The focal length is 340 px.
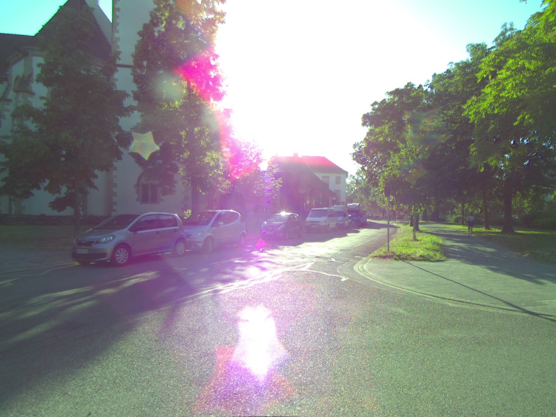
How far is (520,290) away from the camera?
733cm

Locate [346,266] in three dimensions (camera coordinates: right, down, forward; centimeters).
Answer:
(205, 167, 1041)

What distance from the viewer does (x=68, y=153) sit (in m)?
13.1

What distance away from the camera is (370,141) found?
3368 centimetres

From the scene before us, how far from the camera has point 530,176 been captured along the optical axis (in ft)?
79.5

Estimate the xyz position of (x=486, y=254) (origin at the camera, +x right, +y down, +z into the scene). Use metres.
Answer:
(7.72, 1.64, 12.96)

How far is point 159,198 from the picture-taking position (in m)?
27.1

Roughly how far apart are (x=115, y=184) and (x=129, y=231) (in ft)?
62.5

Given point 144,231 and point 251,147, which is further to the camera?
point 251,147

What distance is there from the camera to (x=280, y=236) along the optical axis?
2052 centimetres

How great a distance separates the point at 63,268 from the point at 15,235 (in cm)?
851

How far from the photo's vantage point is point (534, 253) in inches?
497

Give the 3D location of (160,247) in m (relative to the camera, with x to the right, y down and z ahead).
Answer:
(-3.69, 1.17, 10.62)

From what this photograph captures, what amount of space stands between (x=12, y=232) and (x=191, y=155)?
9.49m

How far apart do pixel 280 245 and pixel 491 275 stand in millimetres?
8191

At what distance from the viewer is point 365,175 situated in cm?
4654

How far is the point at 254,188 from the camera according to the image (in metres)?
25.5

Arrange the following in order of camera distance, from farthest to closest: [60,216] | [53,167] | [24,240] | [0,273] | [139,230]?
[60,216]
[24,240]
[53,167]
[139,230]
[0,273]

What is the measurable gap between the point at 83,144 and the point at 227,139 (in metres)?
8.35

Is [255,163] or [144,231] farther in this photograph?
[255,163]

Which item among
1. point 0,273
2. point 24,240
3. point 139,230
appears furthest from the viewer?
point 24,240

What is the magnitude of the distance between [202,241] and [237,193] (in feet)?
45.2

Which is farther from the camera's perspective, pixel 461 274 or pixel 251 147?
pixel 251 147
